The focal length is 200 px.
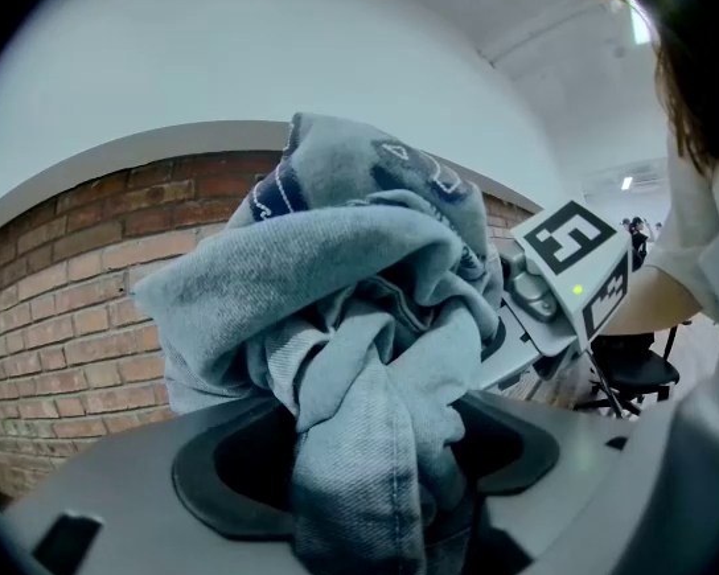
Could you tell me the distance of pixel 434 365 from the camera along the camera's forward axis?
0.285 ft

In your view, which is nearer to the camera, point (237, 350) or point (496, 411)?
point (496, 411)

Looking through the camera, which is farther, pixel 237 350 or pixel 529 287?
pixel 529 287

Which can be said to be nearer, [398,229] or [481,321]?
[398,229]

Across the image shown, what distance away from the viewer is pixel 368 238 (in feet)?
0.252

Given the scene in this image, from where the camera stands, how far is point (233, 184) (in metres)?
0.386

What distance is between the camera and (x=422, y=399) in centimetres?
7.6

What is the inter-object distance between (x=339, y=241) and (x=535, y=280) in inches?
5.40

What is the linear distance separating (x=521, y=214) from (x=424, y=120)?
3.530ft

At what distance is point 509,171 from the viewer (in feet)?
2.311

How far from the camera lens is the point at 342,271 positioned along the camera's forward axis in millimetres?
80

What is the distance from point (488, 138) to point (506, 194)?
0.957 feet

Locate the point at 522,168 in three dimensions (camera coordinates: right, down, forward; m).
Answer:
(0.869, -0.669, 0.801)

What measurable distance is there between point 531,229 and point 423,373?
13.6 cm

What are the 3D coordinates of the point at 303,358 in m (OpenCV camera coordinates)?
(-0.024, 0.029, 0.078)

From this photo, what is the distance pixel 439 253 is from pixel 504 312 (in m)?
0.087

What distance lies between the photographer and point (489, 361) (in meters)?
0.116

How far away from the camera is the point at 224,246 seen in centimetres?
6.8

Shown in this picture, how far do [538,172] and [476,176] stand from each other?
928 millimetres

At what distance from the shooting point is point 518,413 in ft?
0.184

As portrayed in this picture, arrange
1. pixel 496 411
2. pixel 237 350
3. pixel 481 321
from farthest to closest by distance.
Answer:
pixel 481 321
pixel 237 350
pixel 496 411

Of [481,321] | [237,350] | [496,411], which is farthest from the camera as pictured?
[481,321]

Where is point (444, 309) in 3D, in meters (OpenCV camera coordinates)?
(0.047, 0.012, 0.103)
